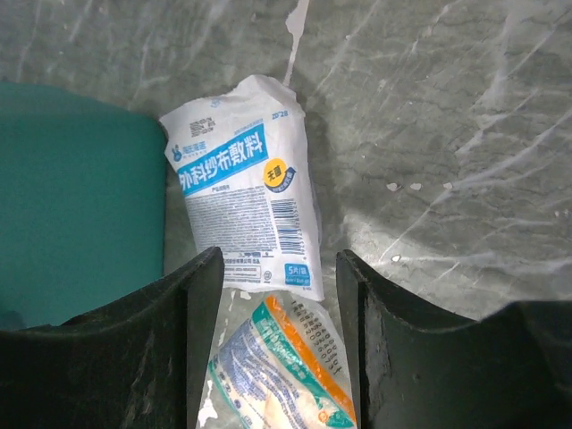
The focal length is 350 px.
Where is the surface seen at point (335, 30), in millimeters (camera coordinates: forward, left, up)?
(159, -20, 82)

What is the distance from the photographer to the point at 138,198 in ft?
0.718

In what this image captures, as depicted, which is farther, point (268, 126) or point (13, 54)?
point (13, 54)

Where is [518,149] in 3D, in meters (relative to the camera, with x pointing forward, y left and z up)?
(0.134, -0.087, 0.024)

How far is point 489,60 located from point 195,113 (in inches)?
5.56

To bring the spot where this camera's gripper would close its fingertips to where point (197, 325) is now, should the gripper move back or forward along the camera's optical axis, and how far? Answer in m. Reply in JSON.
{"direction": "back", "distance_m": 0.047}

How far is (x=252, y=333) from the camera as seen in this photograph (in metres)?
0.205

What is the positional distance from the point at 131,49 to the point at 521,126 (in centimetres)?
22.8

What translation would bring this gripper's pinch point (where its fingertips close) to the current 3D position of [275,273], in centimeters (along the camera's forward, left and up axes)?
(3.5, 0.6, -1.5)

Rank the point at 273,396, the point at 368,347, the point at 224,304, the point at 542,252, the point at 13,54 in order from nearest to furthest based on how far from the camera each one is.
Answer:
the point at 368,347, the point at 542,252, the point at 273,396, the point at 224,304, the point at 13,54

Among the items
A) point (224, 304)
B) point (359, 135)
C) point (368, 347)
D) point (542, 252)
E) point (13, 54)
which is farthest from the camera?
point (13, 54)

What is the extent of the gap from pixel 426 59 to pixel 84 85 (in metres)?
0.248

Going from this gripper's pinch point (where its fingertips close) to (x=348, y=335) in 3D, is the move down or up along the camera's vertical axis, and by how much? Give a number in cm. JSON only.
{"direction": "down", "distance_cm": 2.0}

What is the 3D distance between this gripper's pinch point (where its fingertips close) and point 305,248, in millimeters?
21

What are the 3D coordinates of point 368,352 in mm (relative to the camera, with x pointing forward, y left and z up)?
(79, -17, -32)

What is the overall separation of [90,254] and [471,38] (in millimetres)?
214

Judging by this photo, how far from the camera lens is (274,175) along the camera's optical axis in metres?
0.170

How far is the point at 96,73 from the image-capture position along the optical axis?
25.4 cm

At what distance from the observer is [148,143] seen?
21.4 centimetres

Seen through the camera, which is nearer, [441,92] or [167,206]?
[441,92]

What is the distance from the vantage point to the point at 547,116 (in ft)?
0.417

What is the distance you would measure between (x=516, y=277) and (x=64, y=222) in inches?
8.42

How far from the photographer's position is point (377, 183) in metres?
0.166

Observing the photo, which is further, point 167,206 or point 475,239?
point 167,206

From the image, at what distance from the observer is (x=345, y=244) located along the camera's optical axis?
183 millimetres

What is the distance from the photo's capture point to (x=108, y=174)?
0.194 metres
